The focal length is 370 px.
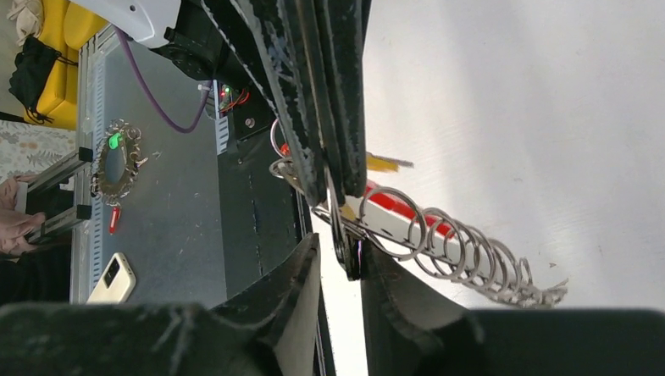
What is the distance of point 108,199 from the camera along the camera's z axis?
717 millimetres

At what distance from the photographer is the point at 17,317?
33 mm

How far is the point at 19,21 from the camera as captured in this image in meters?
2.468

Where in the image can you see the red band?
(385,198)

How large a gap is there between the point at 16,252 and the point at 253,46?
1065 mm

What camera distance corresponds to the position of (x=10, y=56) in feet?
7.935

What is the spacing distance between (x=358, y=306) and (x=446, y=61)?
0.899 ft

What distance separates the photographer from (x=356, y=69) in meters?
0.078

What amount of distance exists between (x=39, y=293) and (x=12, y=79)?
219.9cm

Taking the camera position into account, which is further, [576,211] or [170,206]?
[170,206]

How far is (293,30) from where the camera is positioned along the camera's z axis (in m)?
0.073

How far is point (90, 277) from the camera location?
71.3 centimetres

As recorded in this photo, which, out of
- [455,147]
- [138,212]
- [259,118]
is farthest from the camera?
[138,212]

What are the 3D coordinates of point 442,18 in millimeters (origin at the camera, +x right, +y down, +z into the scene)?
(118, -181, 389)

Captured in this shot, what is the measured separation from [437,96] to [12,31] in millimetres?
3177

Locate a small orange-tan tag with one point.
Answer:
(383, 163)

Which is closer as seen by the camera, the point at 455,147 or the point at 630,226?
the point at 630,226

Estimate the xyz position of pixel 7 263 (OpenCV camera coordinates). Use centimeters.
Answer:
(-74.6, 17.4, 84.9)

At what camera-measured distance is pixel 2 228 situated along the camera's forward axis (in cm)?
83.4
